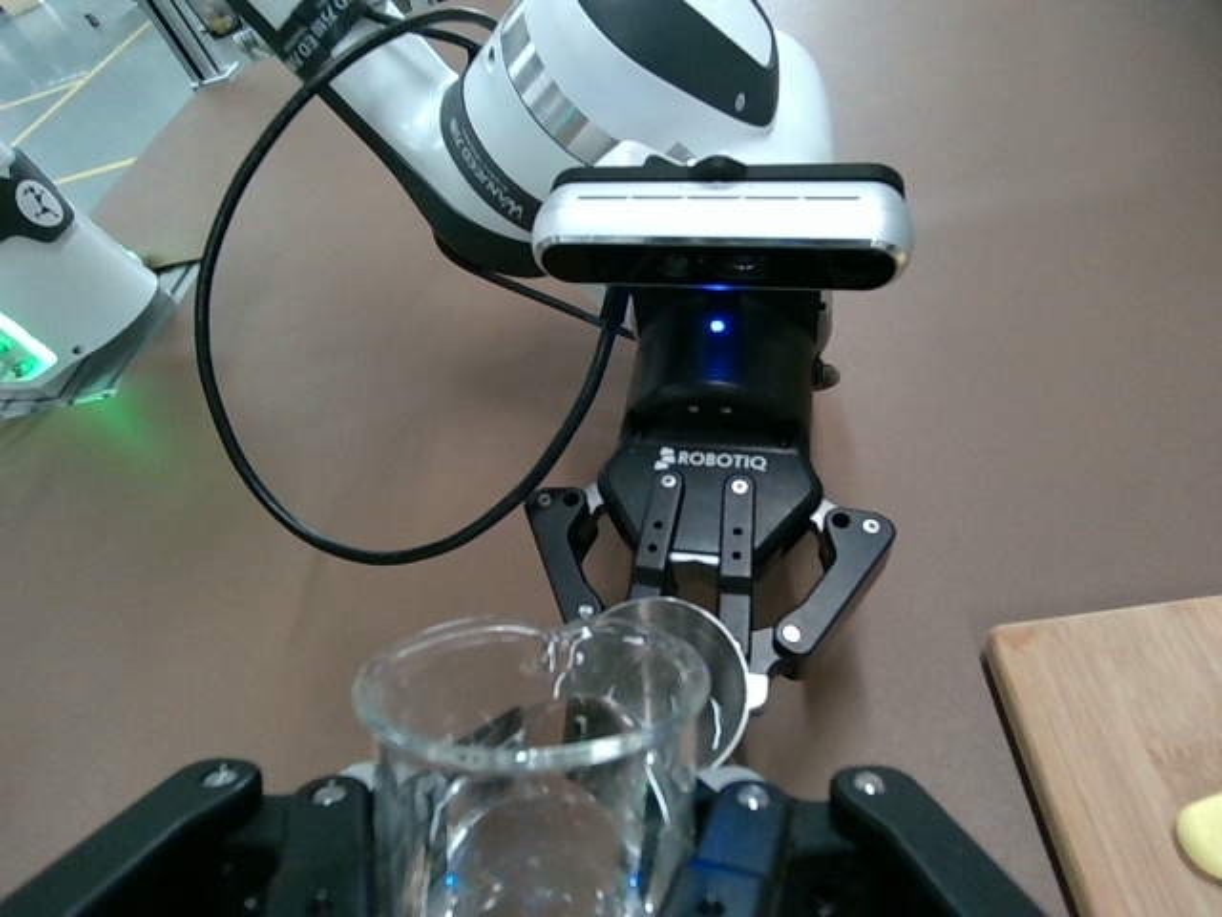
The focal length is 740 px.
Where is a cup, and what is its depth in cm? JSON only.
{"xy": [537, 768], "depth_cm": 10.5}
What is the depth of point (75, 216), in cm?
63.5
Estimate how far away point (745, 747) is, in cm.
30.3
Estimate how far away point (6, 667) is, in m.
0.447
